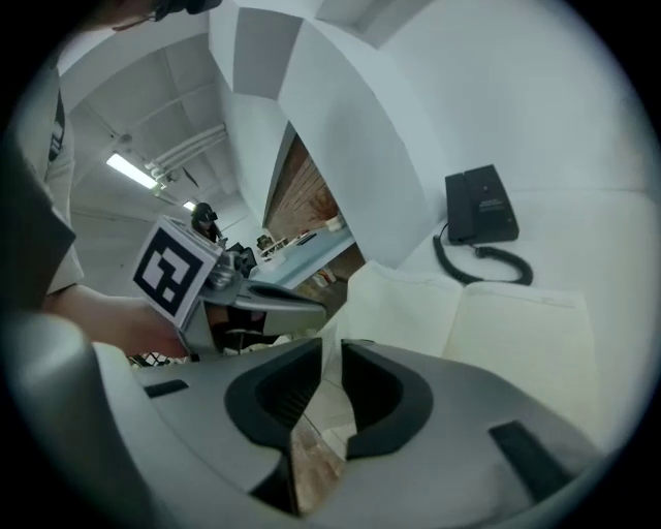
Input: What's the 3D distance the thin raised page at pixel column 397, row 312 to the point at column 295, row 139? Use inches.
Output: 44.0 inches
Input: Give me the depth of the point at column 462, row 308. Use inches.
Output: 5.4 inches
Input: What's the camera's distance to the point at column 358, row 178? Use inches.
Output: 18.0 inches
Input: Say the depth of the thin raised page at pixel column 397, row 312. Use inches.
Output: 7.5 inches
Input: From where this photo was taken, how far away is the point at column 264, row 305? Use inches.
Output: 5.3 inches
